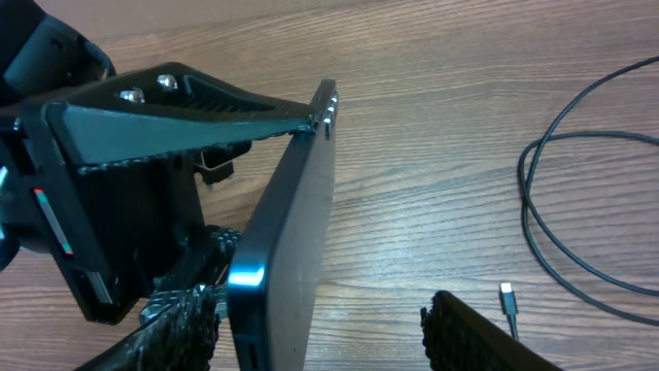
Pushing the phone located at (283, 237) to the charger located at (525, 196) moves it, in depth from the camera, farther
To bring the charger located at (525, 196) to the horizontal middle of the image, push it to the left.
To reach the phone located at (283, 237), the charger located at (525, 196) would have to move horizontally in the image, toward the left.
